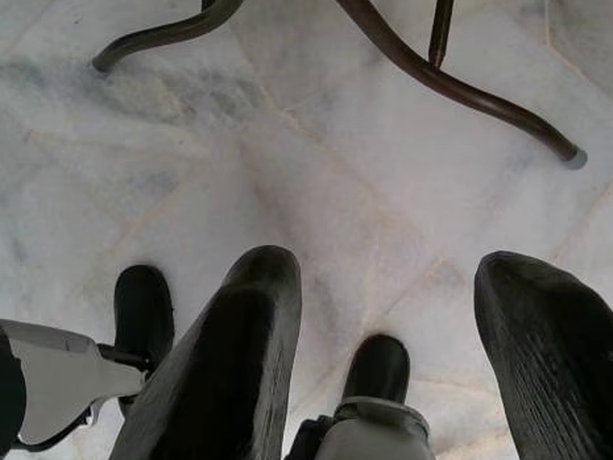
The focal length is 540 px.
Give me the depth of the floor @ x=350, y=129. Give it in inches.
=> 27.2 in.
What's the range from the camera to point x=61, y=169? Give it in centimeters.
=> 73.8 cm.
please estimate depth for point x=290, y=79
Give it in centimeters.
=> 71.0 cm.
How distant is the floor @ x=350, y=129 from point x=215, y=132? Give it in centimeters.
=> 17.8 cm.
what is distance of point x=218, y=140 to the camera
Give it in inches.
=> 28.1 in.
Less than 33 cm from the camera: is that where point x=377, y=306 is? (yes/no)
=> No.
